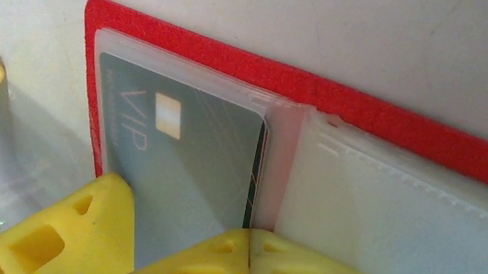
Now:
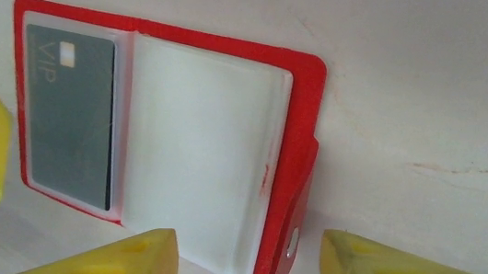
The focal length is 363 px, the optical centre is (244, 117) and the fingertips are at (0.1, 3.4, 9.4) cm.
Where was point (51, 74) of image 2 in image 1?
[140, 139]
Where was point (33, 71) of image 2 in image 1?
[112, 126]
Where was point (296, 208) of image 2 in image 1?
out of view
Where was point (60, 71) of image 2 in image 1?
[155, 138]
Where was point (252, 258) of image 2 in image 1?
out of view
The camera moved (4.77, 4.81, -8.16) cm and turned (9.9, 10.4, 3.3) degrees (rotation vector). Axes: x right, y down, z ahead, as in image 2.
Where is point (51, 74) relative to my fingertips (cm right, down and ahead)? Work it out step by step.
Same point in image 1: (140, 139)
Lens distortion: small
Without the rotation = (140, 139) rotated by (-9.9, -10.4, -3.3) degrees = (63, 216)
Parallax in y = 216 - 74 = 142 px
Pixels from centre = 216 - 117 = 99 px
Depth = (focal length × move down - pixels from centre × move ahead) / parallax = (363 × 4.81 - 99 × (-8.16)) / 142 = (1746.03 - (-807.84)) / 142 = 2553.87 / 142 = 18.0 cm
Right of the camera = (x - centre x) × depth / focal length = (51 - 244) × 18.0 / 363 = -9.6 cm
Down from the camera = (y - centre y) × depth / focal length = (74 - 117) × 18.0 / 363 = -2.1 cm
Offset = (right, down, depth) - fingertips = (-9.6, -2.1, 18.0) - (0.1, 3.4, 9.4) = (-9.7, -5.5, 8.6) cm
Between the fingers? no
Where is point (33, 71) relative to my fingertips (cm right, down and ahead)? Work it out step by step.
Same point in image 1: (112, 126)
Lens distortion: small
Without the rotation = (112, 126) rotated by (-9.9, -10.4, -3.3) degrees = (30, 204)
Parallax in y = 204 - 71 = 133 px
Pixels from centre = 204 - 117 = 87 px
Depth = (focal length × move down - pixels from centre × move ahead) / parallax = (363 × 4.81 - 87 × (-8.16)) / 133 = (1746.03 - (-709.92)) / 133 = 2455.95 / 133 = 18.5 cm
Right of the camera = (x - centre x) × depth / focal length = (33 - 244) × 18.5 / 363 = -10.8 cm
Down from the camera = (y - centre y) × depth / focal length = (71 - 117) × 18.5 / 363 = -2.3 cm
Offset = (right, down, depth) - fingertips = (-10.8, -2.3, 18.5) - (0.1, 3.4, 9.4) = (-10.9, -5.7, 9.1) cm
Between the fingers? no
